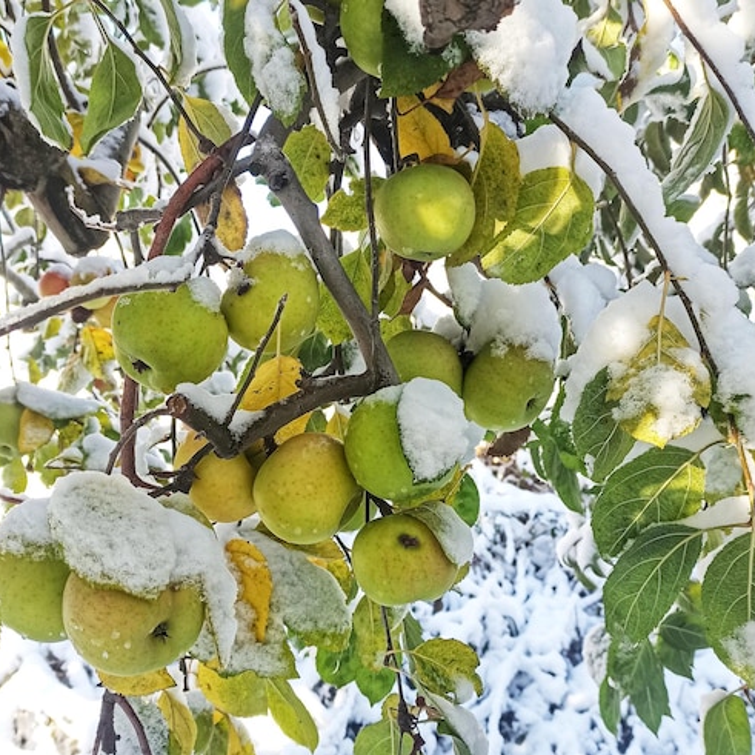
Question: Need depth of the green leaf @ column 751, row 605 from the camera. Use inches.
Answer: 22.1 in

Question: Find the distance between the green apple @ column 129, row 626 and the camera. Use inches.
Answer: 20.8 in

Question: How far is the green apple @ column 129, row 626 from the green leaf @ column 751, row 605, in inches?
Answer: 12.8 in

